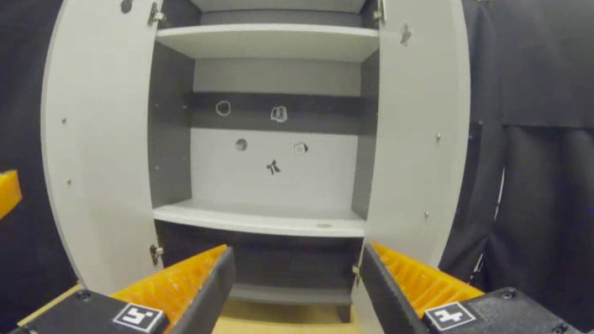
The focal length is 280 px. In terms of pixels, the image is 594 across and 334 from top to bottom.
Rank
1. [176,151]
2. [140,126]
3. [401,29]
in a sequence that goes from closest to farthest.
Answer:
1. [401,29]
2. [140,126]
3. [176,151]

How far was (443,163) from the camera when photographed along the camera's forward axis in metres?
0.256

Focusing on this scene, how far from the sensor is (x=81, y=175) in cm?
31.0

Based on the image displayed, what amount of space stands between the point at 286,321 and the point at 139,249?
425mm

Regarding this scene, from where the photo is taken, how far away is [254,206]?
2.418 feet

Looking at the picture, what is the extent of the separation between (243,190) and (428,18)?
685 millimetres

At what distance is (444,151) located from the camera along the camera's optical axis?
252mm

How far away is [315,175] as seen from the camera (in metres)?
0.773

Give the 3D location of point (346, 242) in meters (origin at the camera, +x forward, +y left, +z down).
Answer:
(0.796, -0.153, 0.270)

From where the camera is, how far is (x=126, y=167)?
17.02 inches

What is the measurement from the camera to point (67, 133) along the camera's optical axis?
27.0cm

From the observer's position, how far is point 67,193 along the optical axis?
0.908 ft

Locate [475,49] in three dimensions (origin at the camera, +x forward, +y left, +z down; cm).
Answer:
(88.4, -80.5, -56.9)

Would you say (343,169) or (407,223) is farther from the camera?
(343,169)

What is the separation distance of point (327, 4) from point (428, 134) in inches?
22.83

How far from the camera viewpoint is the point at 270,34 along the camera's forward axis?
1.604 feet

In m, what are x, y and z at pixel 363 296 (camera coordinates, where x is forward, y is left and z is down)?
(0.475, -0.134, 0.301)

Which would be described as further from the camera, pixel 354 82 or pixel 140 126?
pixel 354 82

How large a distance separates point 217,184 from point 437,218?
657mm

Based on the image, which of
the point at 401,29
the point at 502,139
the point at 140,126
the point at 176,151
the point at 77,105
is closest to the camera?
the point at 77,105

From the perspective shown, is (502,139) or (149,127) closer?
(149,127)

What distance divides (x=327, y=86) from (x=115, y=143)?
1.844 feet

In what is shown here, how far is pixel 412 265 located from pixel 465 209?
1.160 meters
